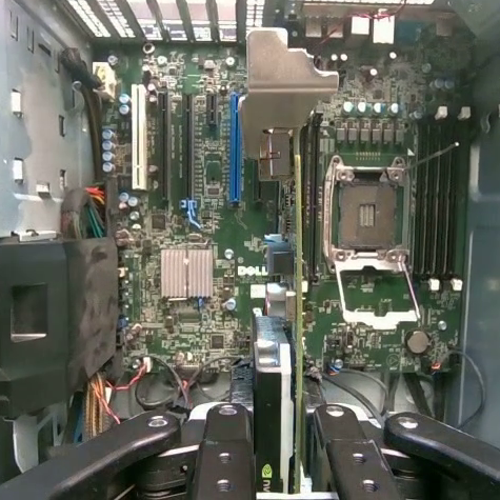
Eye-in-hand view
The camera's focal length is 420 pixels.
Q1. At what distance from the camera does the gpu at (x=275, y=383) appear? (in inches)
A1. About 4.7 in from the camera.

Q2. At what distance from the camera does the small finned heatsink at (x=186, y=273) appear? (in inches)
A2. About 14.1 in from the camera.

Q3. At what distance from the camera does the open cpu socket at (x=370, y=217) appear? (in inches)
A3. About 14.3 in from the camera.

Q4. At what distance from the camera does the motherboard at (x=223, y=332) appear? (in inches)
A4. About 14.5 in from the camera.

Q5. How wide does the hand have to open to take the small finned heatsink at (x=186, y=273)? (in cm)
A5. About 4.4 cm across.

